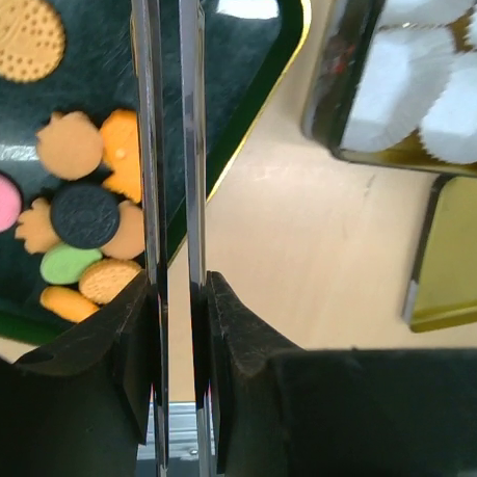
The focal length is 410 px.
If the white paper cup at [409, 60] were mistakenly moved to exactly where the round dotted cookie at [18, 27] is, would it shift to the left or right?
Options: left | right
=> left
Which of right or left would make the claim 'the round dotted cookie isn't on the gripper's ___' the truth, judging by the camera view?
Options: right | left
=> right
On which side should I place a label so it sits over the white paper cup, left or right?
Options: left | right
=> right
